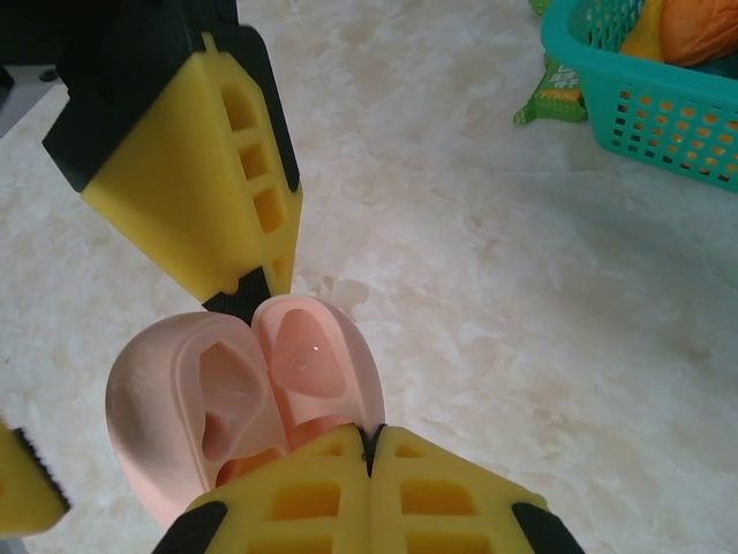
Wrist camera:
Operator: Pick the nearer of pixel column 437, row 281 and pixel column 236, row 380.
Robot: Pixel column 236, row 380
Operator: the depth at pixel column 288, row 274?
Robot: 113mm
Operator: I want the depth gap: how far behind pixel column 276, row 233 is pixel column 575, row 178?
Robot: 206mm
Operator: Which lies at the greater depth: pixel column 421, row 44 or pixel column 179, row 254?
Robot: Pixel column 421, row 44
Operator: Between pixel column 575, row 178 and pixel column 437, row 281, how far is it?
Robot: 121mm
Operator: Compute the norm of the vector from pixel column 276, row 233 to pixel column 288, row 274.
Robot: 11mm
